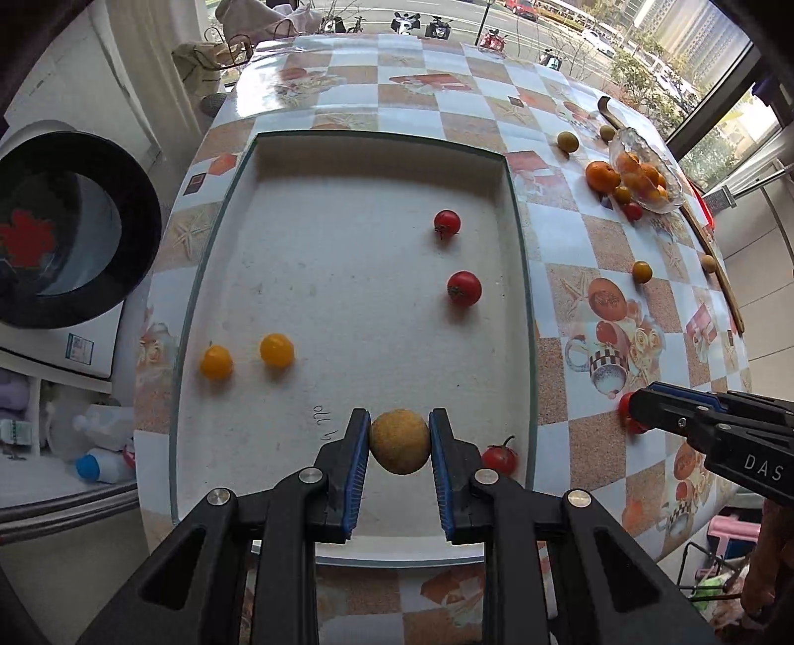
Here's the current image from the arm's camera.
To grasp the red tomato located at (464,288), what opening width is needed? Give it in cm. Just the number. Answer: 2.2
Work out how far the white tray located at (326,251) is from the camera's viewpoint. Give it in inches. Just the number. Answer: 8.0
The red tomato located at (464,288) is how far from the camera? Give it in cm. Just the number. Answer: 18.5
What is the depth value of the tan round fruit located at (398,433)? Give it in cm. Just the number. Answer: 10.7
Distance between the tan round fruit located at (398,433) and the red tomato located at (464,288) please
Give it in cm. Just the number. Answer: 11.0
